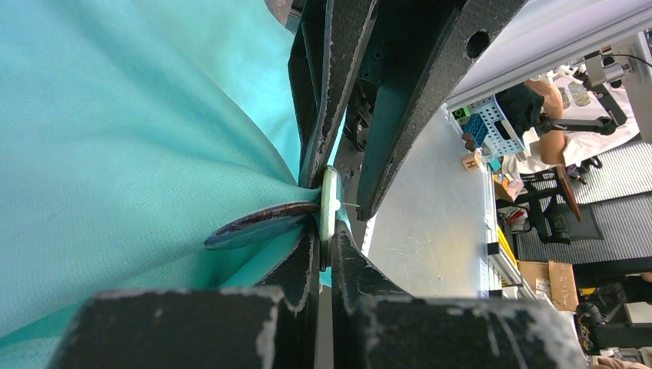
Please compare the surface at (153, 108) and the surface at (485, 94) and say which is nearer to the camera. surface at (153, 108)
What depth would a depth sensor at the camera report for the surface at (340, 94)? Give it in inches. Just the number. 4.8
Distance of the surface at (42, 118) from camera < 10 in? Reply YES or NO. YES
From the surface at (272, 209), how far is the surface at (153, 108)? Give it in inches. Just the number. 5.2
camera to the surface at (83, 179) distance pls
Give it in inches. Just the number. 6.6
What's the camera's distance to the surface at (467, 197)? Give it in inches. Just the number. 28.6
